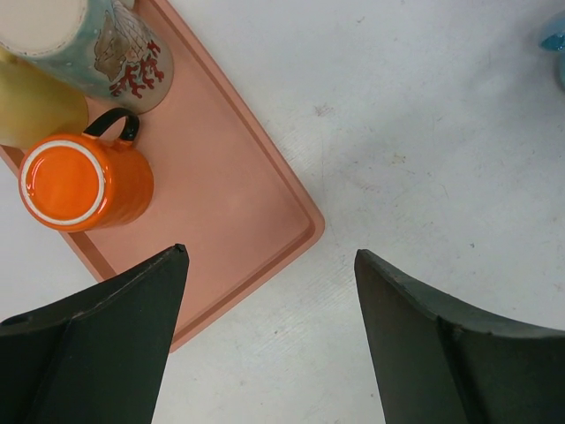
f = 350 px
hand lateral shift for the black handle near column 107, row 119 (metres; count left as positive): +0.151
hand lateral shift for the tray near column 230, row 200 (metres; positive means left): +0.050
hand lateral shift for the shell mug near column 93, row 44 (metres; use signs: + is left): +0.129
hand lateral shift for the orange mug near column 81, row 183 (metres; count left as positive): +0.162
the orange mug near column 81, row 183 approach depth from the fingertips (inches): 4.6
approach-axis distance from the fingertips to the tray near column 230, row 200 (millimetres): 165
